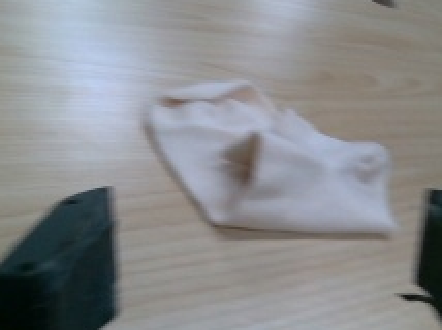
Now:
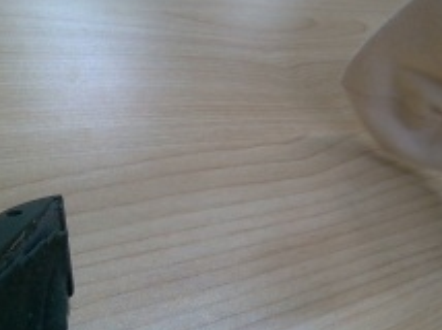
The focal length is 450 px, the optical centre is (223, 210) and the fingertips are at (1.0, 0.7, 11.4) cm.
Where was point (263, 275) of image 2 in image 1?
[284, 288]
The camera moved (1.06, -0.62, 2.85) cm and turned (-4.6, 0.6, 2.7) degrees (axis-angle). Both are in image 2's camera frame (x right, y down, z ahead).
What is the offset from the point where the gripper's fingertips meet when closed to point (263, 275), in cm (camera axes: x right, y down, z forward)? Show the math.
In image 1: (284, 288)
Lens distortion: small
With the camera's turn undone = (284, 288) rotated by (4.6, -0.6, -2.7) degrees = (281, 248)
Shift in y = 248 - 275 = -27 px
Pixels from centre = 248 - 210 = 38 px
Depth = (focal length · move down - pixels from centre · move ahead) / shift = (450 · (-0.62) - 38 · 2.85) / (-27) = (-279 - 108.3) / (-27) = -387.3 / (-27) = 14.3 cm
Right of the camera = (x - centre x) · depth / focal length = (263 - 223) · 14.3 / 450 = 1.3 cm
Down from the camera = (y - centre y) · depth / focal length = (275 - 210) · 14.3 / 450 = 2.1 cm
From the fingertips = (right, down, depth) - fingertips = (1.3, 2.1, 14.3) - (1.0, 0.7, 11.4) = (0.3, 1.4, 2.9) cm
Between the fingers? no
